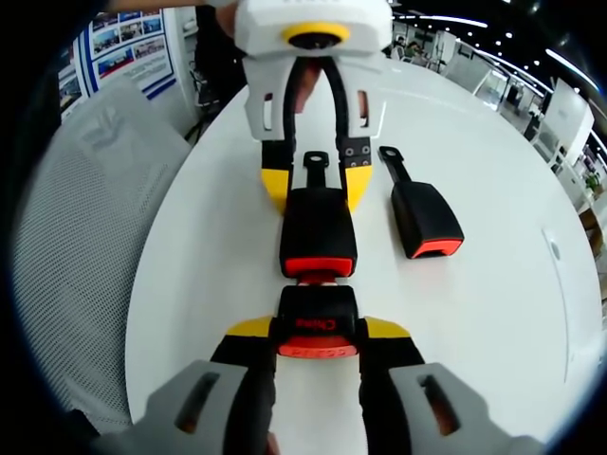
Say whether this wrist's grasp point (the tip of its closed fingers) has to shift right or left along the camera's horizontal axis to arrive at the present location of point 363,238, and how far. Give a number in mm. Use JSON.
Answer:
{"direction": "right", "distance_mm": 40}

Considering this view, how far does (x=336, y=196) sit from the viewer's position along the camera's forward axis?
15.6 centimetres

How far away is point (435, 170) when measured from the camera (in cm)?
21.5

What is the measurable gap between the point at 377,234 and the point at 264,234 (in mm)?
96

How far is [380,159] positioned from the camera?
222 millimetres

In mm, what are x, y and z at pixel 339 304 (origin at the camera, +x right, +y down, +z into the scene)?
(17, 43, 112)

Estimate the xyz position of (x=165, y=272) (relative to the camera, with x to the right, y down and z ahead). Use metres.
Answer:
(-0.134, 0.038, 0.147)

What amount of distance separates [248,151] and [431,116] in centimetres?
37.7

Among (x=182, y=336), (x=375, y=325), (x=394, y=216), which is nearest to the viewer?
(x=375, y=325)

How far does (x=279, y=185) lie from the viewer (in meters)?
0.15

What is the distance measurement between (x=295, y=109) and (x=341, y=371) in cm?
18.4

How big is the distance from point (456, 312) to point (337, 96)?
0.19m

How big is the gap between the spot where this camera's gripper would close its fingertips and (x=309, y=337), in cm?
2.7

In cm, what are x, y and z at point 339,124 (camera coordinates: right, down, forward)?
(2.0, -7.5, 12.5)

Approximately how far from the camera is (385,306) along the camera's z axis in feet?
0.43

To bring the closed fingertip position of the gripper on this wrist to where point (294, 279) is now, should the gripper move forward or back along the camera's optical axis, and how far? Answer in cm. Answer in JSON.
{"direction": "forward", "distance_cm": 2.0}

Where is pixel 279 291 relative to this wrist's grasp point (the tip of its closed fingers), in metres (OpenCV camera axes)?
(-0.027, -0.018, 0.015)

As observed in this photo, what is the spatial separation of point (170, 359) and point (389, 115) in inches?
17.63

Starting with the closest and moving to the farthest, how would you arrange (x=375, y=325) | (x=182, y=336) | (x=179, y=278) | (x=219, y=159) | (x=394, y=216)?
1. (x=375, y=325)
2. (x=182, y=336)
3. (x=179, y=278)
4. (x=394, y=216)
5. (x=219, y=159)

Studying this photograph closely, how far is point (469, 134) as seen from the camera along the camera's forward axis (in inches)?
11.68

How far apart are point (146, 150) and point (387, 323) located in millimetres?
319

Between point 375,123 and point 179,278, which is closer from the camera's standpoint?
point 375,123

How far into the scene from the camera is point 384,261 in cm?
15.2

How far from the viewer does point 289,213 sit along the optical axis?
144 mm

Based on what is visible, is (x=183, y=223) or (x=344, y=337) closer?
(x=344, y=337)

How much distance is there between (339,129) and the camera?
0.13 meters
